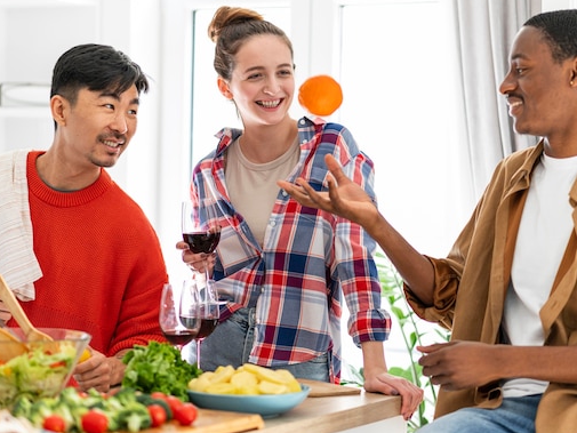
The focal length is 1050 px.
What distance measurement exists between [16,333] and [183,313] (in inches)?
14.4

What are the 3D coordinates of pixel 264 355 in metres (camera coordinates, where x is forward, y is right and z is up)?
(2.82, -0.06, -0.37)

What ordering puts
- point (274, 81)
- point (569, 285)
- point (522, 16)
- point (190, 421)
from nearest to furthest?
point (190, 421) < point (569, 285) < point (274, 81) < point (522, 16)

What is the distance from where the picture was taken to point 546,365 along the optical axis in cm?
227

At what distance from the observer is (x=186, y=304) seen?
7.45 feet

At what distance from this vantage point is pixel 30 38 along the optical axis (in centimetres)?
443

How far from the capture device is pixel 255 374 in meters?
2.14

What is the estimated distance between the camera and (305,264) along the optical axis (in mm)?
2788

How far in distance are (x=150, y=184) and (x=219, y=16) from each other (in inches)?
60.6

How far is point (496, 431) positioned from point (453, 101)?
5.50ft

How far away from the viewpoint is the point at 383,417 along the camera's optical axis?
235 cm

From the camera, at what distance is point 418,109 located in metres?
4.09

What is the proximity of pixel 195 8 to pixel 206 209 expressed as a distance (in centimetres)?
171

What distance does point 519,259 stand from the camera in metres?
2.49

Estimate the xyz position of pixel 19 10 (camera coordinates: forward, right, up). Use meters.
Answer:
(4.45, -1.14, 0.87)

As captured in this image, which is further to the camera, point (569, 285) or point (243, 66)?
point (243, 66)

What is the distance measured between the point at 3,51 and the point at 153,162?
800 millimetres

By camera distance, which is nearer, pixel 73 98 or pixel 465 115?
pixel 73 98

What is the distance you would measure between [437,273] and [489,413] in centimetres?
40

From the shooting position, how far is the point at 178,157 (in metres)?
4.42

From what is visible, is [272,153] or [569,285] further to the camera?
[272,153]

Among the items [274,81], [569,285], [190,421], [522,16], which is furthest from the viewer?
[522,16]

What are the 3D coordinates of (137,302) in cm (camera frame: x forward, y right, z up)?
(265, -38, -22)
